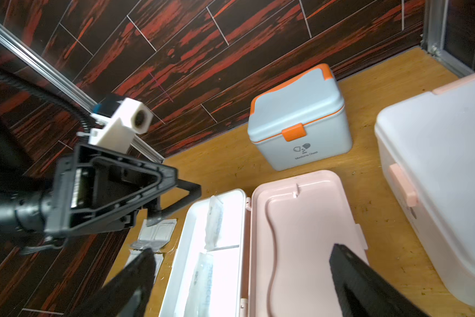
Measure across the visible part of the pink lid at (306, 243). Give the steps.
Actual span ≈ 16.6 cm
Edge pixels: (250, 243), (365, 243)
Span in pixels = 365 - 250 = 115 px
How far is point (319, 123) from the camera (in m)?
0.382
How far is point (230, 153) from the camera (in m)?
0.692
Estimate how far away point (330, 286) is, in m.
0.237
